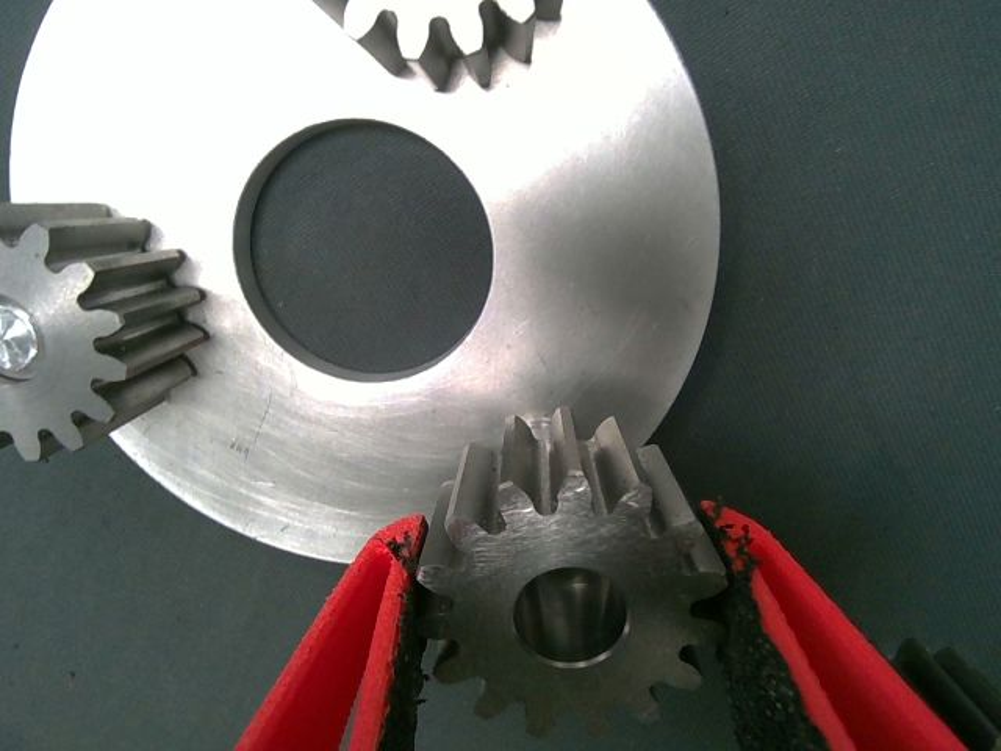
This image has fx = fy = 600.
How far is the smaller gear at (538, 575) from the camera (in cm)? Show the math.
Physical span ≈ 3.9 cm
Edge pixels: (430, 596), (712, 544)
Span in the image = √((712 − 430)² + (596 − 544)²) = 287 px
Depth = focal length × physical span / span in the image = 600 × 3.9 / 287 = 8.2 cm
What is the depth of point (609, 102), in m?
0.108
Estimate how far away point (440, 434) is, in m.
0.126
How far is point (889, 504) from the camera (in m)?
0.139
